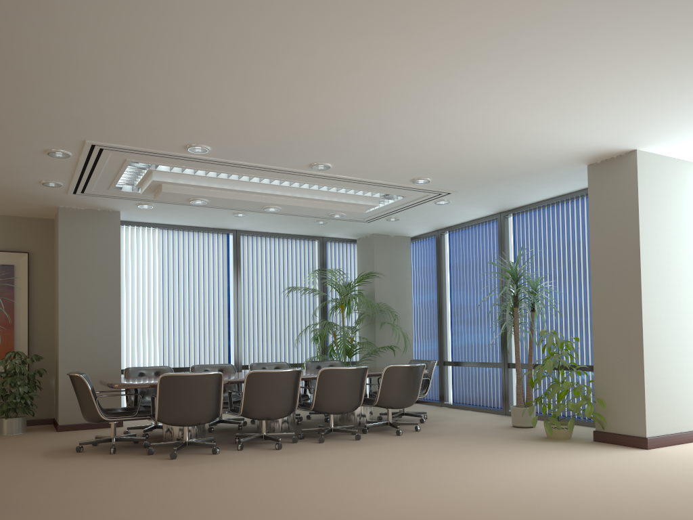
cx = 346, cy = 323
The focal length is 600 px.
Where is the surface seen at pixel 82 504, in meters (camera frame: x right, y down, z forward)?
(-1.88, 1.29, 4.26)

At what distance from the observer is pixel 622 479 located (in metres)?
4.75

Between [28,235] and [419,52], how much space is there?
7011mm

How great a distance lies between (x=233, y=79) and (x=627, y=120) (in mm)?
3447

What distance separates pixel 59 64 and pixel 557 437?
586 centimetres

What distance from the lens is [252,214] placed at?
29.0 feet

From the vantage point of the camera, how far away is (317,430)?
277 inches

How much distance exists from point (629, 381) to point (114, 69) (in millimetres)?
5489

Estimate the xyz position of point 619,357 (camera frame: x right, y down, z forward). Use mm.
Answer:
(2863, 353, 6258)

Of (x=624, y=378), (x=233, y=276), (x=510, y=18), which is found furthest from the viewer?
(x=233, y=276)

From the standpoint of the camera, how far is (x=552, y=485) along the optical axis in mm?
4570

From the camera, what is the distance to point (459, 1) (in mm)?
3383

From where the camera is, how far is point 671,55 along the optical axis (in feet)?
13.4

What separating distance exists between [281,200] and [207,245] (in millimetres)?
2858

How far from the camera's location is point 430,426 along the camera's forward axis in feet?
25.9

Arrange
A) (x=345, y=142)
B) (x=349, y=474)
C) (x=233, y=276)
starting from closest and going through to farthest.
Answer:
(x=349, y=474) < (x=345, y=142) < (x=233, y=276)

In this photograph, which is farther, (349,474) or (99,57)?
(349,474)

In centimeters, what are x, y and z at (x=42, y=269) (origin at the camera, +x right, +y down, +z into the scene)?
(-447, -79, 879)

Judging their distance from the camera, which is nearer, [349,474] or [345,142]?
[349,474]

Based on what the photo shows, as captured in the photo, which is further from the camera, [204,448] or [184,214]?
[184,214]

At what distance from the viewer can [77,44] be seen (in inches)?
149

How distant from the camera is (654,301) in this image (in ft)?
20.1

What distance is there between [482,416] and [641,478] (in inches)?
162
